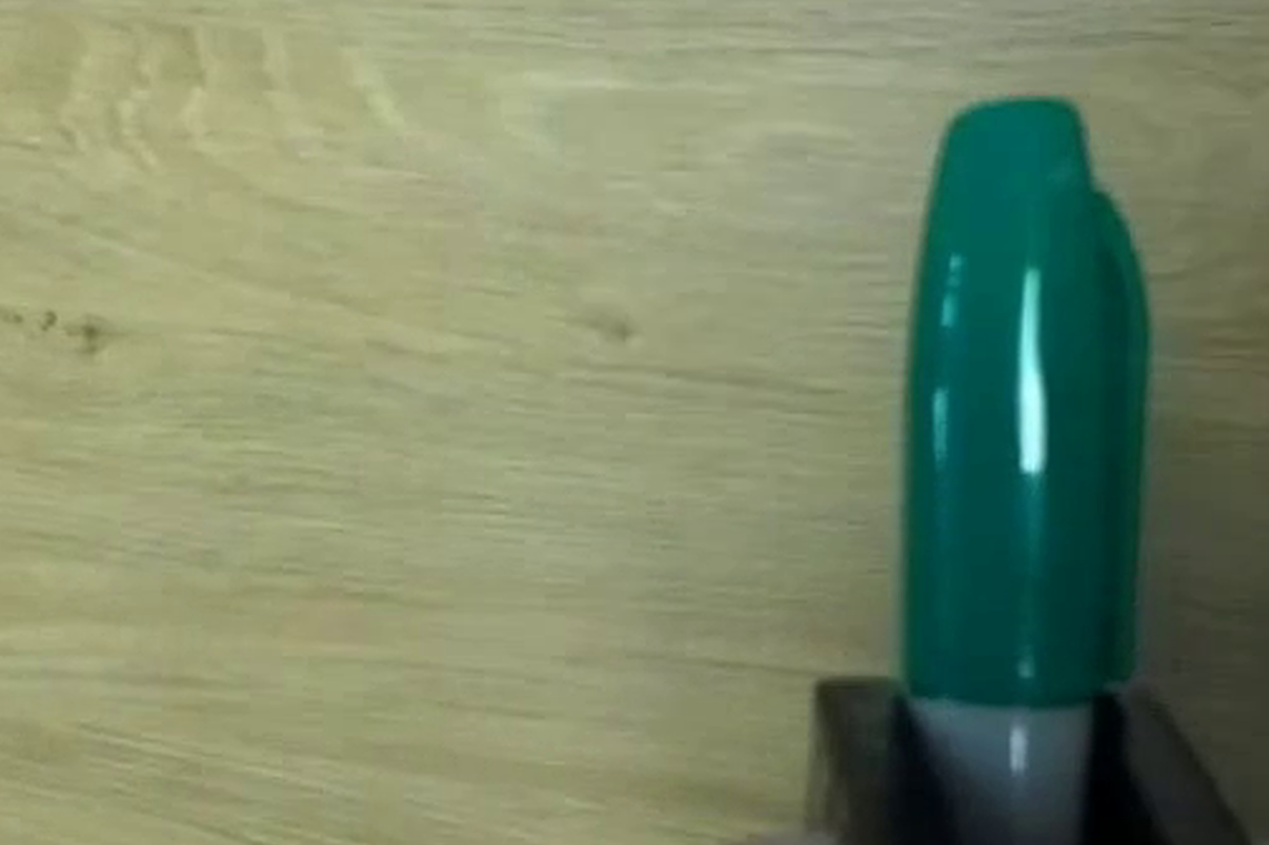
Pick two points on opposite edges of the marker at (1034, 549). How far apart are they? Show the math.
Physical span ≈ 1.9 cm
Edges: (904, 543), (1136, 554)
Apparent span = √((1136 − 904)² + (554 − 543)²) = 232 px
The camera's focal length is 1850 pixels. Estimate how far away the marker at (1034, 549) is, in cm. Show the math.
Distance = focal length × physical span ÷ apparent span = 1850 × 1.9 ÷ 232 = 15.2 cm
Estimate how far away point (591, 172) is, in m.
0.383
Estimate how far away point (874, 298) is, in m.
0.382
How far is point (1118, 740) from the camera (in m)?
0.156
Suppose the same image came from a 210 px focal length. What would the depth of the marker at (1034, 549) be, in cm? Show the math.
Distance = focal length × physical span ÷ apparent span = 210 × 1.9 ÷ 232 = 1.7 cm
